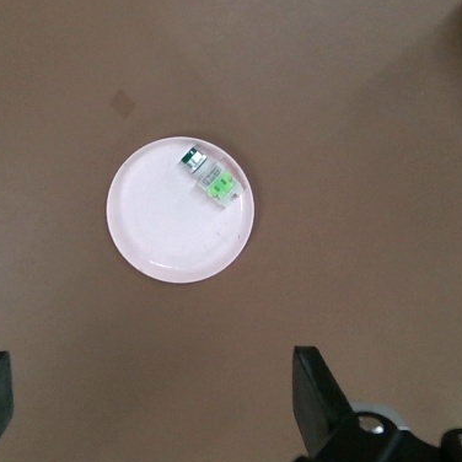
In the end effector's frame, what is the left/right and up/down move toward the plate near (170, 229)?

1.0 cm to the left, 4.2 cm down

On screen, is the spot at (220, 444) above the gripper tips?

No

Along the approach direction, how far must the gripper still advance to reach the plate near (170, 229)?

Approx. 44.5 cm

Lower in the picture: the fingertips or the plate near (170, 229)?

The fingertips

